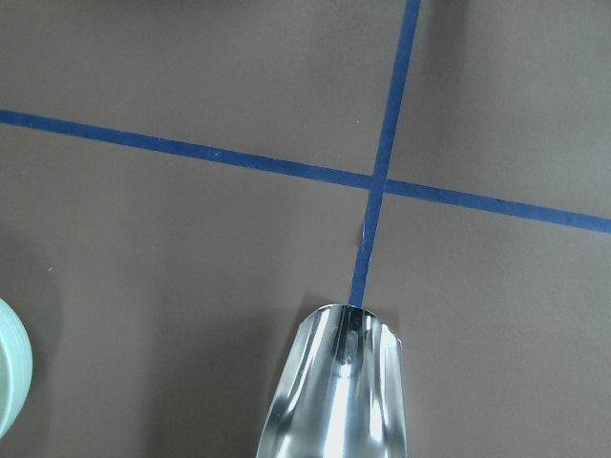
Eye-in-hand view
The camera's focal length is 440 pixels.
Point (589, 258) sits 31.2 cm from the camera.
Point (569, 185) sits 31.1 cm from the camera.
Point (118, 87) sits 32.0 cm from the camera.
Point (147, 395) sits 32.5 cm from the camera.
